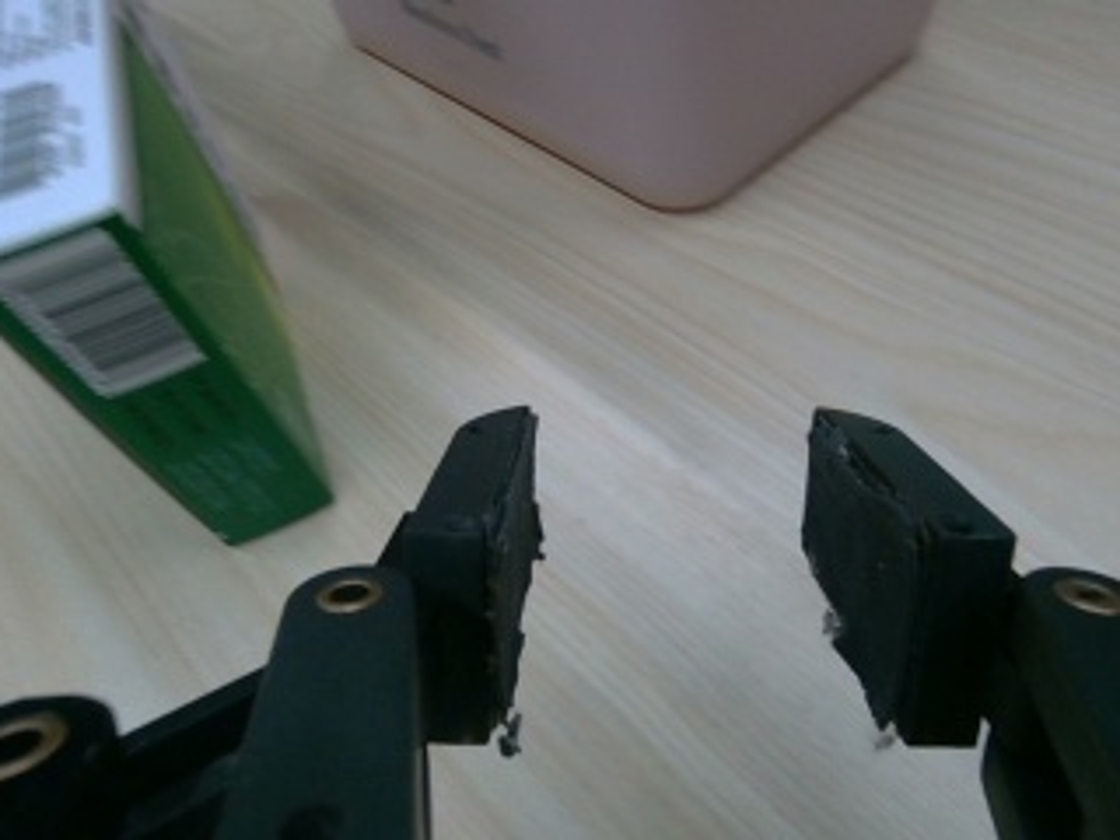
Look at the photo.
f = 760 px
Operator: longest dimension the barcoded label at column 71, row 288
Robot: 3.0 centimeters.
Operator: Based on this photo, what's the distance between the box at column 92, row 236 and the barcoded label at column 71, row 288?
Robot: 1.0 centimeters.
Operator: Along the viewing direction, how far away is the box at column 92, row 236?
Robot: 11.8 centimeters.
